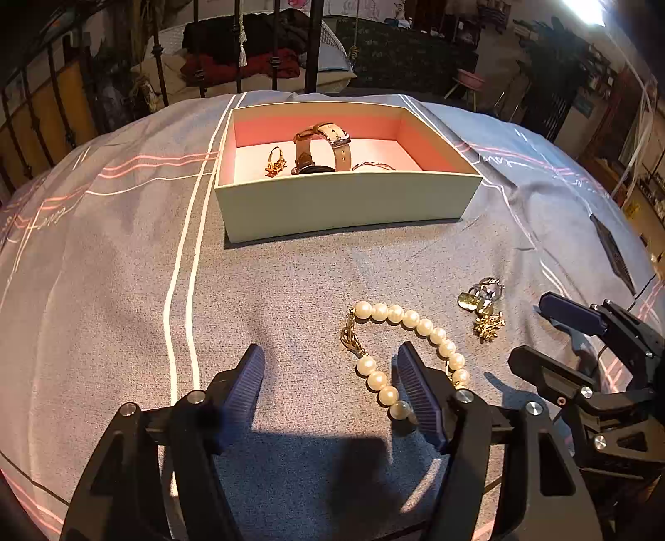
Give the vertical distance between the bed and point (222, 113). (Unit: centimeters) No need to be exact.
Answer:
2 centimetres.
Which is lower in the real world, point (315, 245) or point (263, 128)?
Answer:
Point (315, 245).
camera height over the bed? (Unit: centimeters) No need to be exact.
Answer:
12 centimetres.
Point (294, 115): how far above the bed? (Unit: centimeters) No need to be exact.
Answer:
4 centimetres.
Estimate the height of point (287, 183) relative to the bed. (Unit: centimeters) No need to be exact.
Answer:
4 centimetres.
